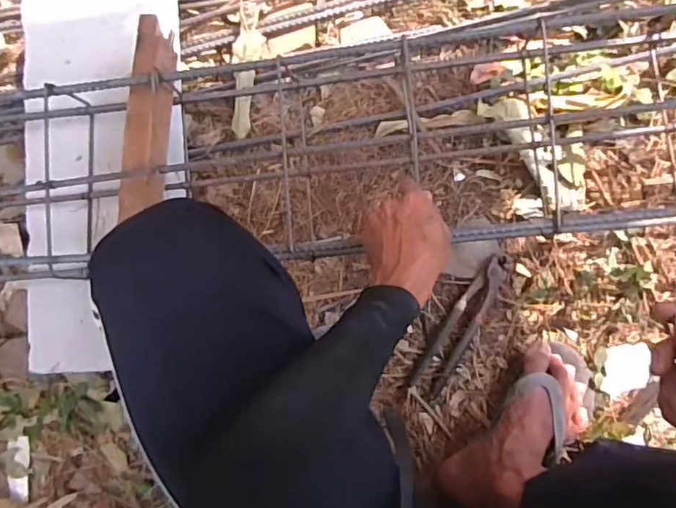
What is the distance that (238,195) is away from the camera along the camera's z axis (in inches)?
31.88

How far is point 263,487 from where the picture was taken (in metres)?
0.478

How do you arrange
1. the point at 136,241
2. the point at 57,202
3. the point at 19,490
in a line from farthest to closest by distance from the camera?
the point at 19,490 > the point at 57,202 > the point at 136,241

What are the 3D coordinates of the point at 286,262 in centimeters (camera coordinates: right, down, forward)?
(-7.2, 1.2, 78.6)

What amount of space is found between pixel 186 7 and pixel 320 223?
39.6 cm

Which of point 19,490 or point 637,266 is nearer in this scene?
point 637,266

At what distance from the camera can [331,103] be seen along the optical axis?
811mm

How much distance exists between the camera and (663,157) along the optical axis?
28.57 inches

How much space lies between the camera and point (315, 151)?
802 millimetres

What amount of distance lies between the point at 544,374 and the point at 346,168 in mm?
375

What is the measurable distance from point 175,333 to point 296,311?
0.344 ft

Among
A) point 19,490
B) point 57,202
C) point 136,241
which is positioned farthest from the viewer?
point 19,490

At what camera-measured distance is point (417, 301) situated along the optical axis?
509mm

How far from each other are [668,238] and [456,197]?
27.2cm

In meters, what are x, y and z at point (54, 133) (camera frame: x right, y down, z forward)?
(-0.363, -0.155, 0.715)

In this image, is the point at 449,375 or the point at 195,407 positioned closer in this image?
the point at 195,407

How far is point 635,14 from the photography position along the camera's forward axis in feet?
2.446

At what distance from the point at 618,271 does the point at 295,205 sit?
1.432 feet

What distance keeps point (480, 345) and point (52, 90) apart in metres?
0.622

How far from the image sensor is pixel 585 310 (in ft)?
2.361

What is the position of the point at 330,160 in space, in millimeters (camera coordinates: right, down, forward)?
(-11, -133, 796)

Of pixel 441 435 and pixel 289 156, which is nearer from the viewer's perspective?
pixel 441 435

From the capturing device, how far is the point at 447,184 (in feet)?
2.565
